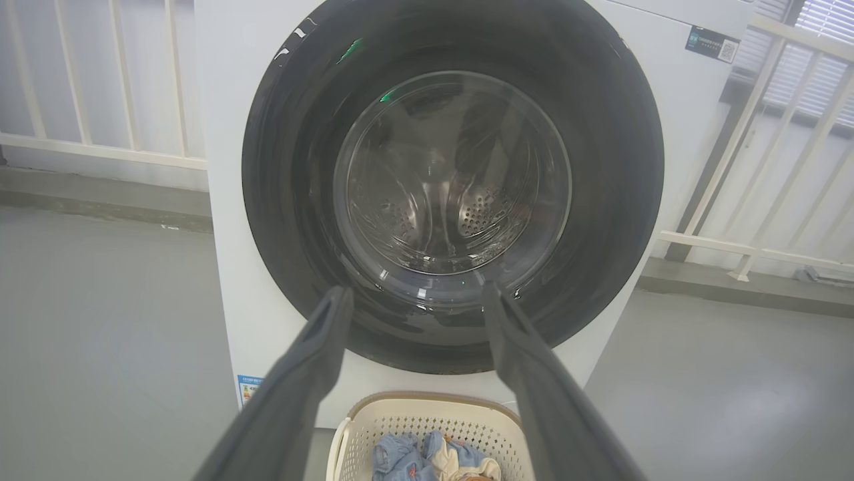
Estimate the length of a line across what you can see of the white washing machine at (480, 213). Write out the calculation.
True size ≈ 52.5 cm
Edges: (213, 213), (662, 213)
Size in the image = 662 - 213 = 449 px
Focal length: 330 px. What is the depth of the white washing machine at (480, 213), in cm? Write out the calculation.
Depth = focal length × true size / size in the image = 330 × 52.5 / 449 = 38.6 cm
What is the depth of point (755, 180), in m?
1.172
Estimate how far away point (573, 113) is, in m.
0.338
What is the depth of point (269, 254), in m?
0.389
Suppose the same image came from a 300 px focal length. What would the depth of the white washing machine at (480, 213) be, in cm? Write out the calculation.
Depth = focal length × true size / size in the image = 300 × 52.5 / 449 = 35.1 cm
